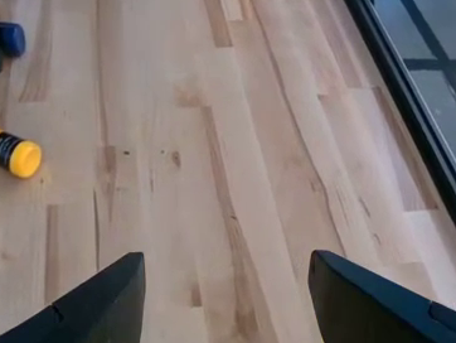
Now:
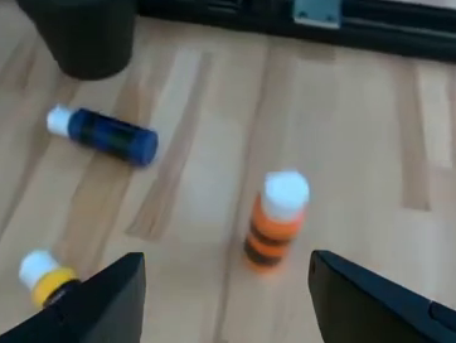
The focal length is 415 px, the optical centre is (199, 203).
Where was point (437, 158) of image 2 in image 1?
[231, 14]
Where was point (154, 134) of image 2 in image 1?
[19, 26]
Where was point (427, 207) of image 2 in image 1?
[230, 44]
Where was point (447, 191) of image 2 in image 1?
[241, 33]
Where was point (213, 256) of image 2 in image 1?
[89, 101]
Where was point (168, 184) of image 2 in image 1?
[41, 64]
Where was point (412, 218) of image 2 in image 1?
[221, 53]
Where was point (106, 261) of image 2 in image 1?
[9, 121]
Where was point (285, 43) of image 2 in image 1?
out of view
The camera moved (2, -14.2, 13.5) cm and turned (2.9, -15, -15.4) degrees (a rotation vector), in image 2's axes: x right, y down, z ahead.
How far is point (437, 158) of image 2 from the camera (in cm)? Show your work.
Same point in image 1: (231, 14)
Lens distortion: small
With the camera's turn undone = (231, 14) rotated by (-2.9, 15, 15.4) degrees = (392, 57)
Disparity in y = 57 - 158 = -101 px
Pixels from centre = 57 - 203 = -146 px
Depth = (focal length * move down - pixels from centre * move ahead) / disparity = (415 * (-14.2) - (-146) * 13.5) / (-101) = (-5893 - (-1971)) / (-101) = -3922 / (-101) = 38.8 cm
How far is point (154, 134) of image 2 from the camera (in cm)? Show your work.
Same point in image 1: (19, 26)
Lens distortion: small
With the camera's turn undone = (19, 26) rotated by (-2.9, 15, 15.4) degrees = (184, 36)
Disparity in y = 36 - 134 = -98 px
Pixels from centre = 36 - 203 = -167 px
Depth = (focal length * move down - pixels from centre * move ahead) / disparity = (415 * (-14.2) - (-167) * 13.5) / (-98) = (-5893 - (-2254.5)) / (-98) = -3638.5 / (-98) = 37.1 cm
